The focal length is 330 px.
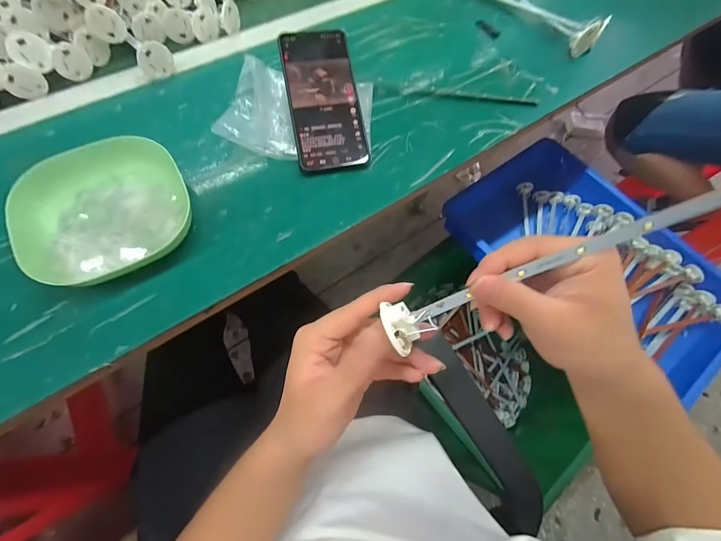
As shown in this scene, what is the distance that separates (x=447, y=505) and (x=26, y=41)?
0.699 meters

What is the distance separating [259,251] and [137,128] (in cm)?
22.5

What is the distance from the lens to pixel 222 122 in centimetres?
35.5

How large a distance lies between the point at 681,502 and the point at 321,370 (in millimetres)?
302

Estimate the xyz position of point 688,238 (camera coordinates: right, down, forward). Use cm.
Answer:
(96.2, -9.6, 96.3)

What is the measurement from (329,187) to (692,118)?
0.927m

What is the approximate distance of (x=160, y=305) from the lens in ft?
0.945

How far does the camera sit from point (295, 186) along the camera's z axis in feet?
1.152

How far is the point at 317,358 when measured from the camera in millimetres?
219

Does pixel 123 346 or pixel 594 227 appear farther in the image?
pixel 594 227

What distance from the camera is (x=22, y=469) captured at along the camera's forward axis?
0.686 m

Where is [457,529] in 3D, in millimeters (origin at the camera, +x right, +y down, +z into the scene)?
(99, 264, 335)

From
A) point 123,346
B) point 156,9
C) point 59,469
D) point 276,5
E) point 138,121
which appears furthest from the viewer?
point 59,469

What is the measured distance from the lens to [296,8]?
1.680 ft

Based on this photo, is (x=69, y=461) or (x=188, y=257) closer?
(x=188, y=257)

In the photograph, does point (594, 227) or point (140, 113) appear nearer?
point (140, 113)

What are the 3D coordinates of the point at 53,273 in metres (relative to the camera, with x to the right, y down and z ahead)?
(-0.258, 0.002, 0.274)

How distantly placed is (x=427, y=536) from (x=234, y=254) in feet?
1.098

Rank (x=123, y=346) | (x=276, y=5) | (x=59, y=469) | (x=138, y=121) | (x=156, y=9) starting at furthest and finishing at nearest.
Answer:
(x=59, y=469) → (x=276, y=5) → (x=156, y=9) → (x=138, y=121) → (x=123, y=346)

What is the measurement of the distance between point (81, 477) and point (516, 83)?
4.118 feet

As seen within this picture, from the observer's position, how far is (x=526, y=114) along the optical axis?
41.3 centimetres

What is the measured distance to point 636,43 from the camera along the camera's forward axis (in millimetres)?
834

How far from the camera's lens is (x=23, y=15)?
395 mm
